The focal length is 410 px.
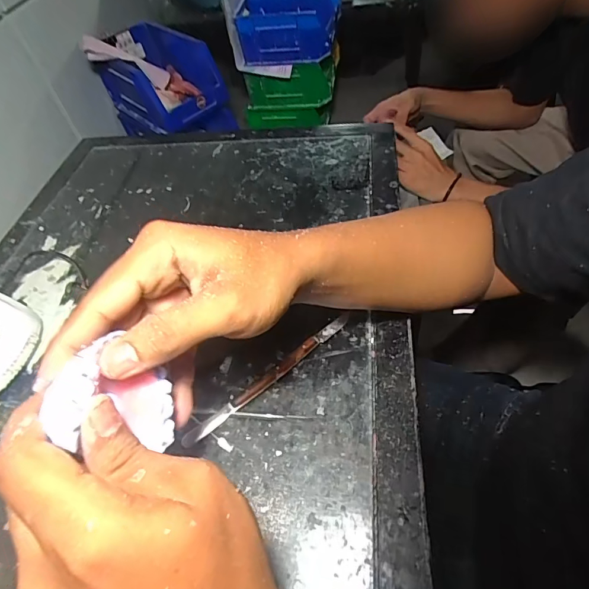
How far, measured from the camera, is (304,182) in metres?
0.522

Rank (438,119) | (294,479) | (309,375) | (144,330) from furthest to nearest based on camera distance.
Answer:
(438,119) > (309,375) > (294,479) > (144,330)

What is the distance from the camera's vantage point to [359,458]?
30.9cm

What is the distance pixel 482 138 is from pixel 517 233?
26.72 inches

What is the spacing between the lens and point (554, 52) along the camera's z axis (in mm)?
630

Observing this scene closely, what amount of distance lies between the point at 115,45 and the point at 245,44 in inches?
8.84

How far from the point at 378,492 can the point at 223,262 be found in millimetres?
200

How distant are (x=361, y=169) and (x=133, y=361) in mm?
405

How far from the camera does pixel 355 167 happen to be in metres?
0.524

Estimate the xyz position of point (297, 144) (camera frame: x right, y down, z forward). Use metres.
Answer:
(0.004, -0.212, 0.573)

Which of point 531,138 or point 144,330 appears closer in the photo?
point 144,330

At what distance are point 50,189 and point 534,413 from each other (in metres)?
0.636

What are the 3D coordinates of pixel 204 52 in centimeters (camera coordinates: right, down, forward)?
(-14.9, -40.5, 68.1)

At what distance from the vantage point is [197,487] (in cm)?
17.7

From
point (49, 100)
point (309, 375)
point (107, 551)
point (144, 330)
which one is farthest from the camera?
point (49, 100)

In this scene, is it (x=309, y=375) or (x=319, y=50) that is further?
(x=319, y=50)

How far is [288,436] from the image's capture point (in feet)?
1.068

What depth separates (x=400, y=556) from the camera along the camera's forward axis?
269mm

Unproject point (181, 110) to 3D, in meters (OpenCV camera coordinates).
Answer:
(-0.188, -0.307, 0.684)

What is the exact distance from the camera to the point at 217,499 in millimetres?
179

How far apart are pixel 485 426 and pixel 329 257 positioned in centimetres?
31.5

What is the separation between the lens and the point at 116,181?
22.50 inches

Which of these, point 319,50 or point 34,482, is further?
point 319,50
